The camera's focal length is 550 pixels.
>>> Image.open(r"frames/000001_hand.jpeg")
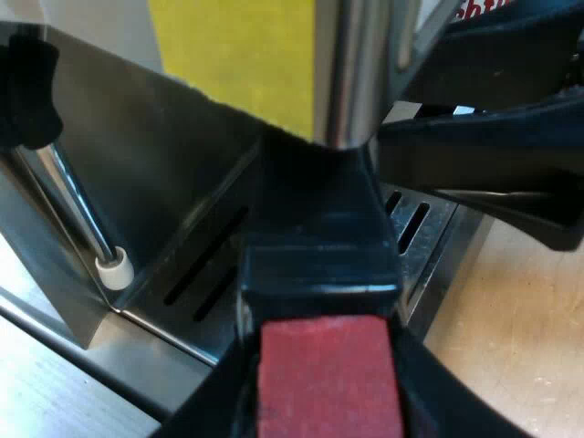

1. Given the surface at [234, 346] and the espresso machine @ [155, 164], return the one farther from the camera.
The espresso machine @ [155, 164], I'd say.
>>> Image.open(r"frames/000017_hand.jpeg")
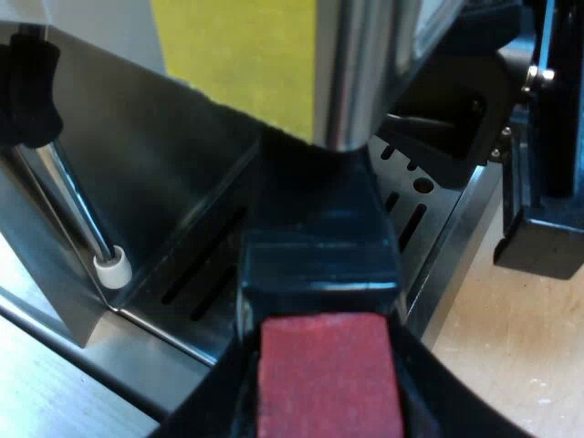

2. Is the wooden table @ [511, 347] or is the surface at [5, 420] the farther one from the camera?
The wooden table @ [511, 347] is farther.
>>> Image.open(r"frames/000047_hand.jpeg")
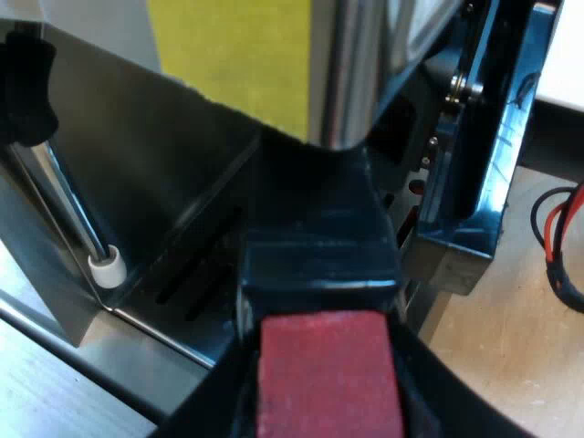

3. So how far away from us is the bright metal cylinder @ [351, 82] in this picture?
7.5 centimeters or so.
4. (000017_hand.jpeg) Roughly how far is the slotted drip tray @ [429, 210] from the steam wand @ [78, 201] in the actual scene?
My estimate is 17.6 centimeters.
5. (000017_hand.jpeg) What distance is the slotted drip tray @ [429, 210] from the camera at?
Roughly 29.1 centimeters.
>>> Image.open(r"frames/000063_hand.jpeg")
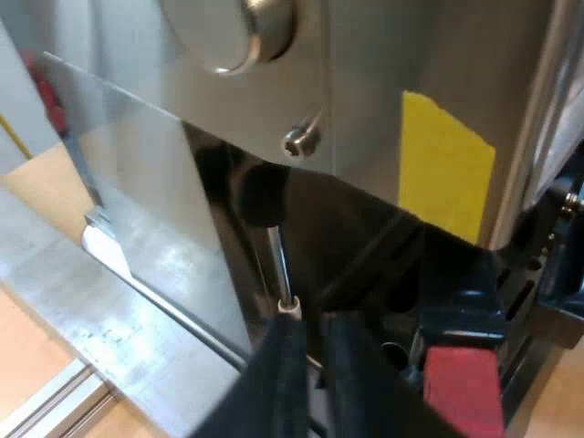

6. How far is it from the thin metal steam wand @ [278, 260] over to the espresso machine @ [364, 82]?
It comes to 13.5 centimeters.
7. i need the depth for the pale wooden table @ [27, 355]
That's 39.8 centimeters.
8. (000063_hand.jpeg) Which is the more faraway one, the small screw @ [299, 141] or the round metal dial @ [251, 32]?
The small screw, by depth.
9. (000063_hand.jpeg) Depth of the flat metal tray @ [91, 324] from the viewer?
That's 35.1 centimeters.
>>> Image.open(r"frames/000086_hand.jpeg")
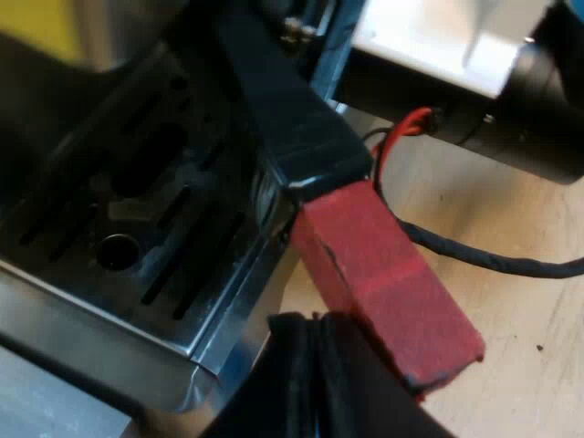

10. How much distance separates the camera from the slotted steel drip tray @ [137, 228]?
26.3 centimeters, roughly.
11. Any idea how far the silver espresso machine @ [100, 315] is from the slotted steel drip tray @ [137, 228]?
Best guess: 4.6 centimeters.
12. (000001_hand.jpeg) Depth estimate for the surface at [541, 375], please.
The surface at [541, 375] sits about 29.3 centimeters away.
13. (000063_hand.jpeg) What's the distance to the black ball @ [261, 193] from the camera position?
It's 23.1 centimeters away.
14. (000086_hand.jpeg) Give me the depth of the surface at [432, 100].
18.8 centimeters or so.
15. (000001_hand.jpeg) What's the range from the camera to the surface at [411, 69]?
7.9 centimeters or so.
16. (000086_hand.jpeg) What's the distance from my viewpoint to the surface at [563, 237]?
It's roughly 38.1 centimeters from the lens.
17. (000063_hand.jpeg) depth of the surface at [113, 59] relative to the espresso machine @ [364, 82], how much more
The surface at [113, 59] is farther by 7.6 centimeters.
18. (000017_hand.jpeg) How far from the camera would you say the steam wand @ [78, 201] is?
I'd estimate 19.0 centimeters.
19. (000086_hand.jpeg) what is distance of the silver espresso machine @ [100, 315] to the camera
Approximately 23.7 centimeters.
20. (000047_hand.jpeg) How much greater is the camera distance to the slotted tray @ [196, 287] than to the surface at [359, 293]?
The gap is 17.5 centimeters.
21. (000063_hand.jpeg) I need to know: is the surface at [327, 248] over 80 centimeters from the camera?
No.
